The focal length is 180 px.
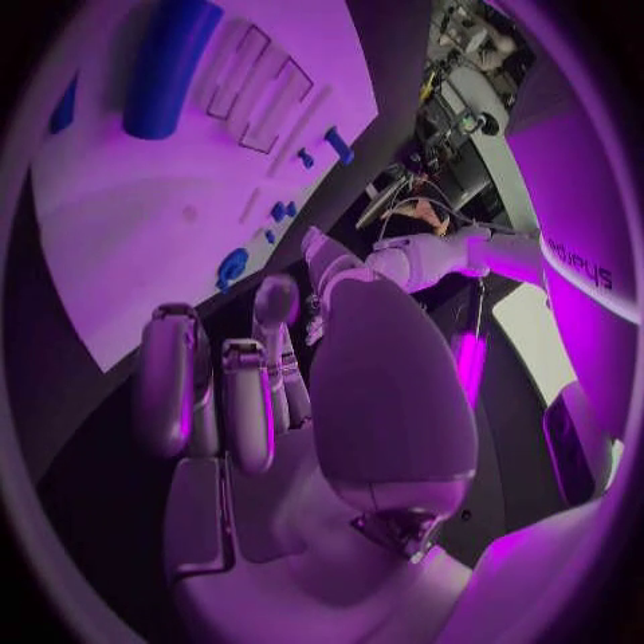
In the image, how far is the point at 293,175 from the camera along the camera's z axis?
224 millimetres

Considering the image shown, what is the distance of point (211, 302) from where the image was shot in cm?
35.5

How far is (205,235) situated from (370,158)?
0.431 meters

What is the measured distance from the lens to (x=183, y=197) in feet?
0.382

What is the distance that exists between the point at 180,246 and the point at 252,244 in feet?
0.537

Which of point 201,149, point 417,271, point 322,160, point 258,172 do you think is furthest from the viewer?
point 417,271

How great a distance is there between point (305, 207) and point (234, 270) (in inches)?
7.47

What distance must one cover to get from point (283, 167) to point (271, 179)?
0.020m

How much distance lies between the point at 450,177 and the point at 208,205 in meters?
1.523

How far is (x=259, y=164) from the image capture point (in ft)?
0.532

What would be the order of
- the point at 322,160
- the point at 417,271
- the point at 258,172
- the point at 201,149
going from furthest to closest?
the point at 417,271 > the point at 322,160 > the point at 258,172 > the point at 201,149

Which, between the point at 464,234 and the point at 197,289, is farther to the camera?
the point at 464,234

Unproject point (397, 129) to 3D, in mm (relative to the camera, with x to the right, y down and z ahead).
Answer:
(200, -382, 324)

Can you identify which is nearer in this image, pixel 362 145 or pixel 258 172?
pixel 258 172

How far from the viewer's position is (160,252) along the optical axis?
0.438ft

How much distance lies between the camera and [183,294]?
8.98 inches

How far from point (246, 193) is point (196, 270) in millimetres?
111

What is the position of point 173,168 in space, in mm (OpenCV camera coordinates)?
(-106, -91, 89)

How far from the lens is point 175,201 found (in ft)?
0.367

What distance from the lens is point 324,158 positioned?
244 millimetres

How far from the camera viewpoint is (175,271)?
0.176m

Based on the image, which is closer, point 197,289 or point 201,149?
point 201,149

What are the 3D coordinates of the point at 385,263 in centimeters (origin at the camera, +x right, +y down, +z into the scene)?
(13.7, -9.3, 33.8)
